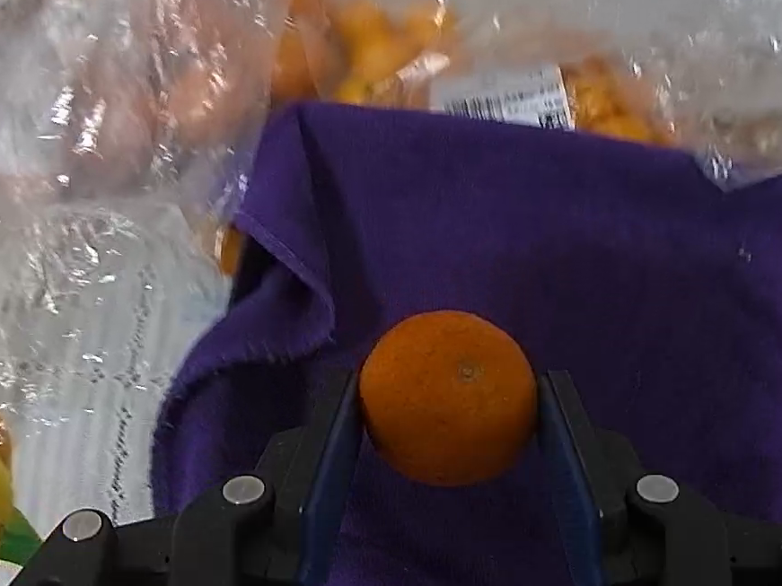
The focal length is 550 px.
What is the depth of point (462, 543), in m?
0.14
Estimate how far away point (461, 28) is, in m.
0.21
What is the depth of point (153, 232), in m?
0.16
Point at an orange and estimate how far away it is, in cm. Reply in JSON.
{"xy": [444, 385], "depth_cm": 10.8}
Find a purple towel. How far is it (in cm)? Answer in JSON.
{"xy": [768, 336], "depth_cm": 20.7}
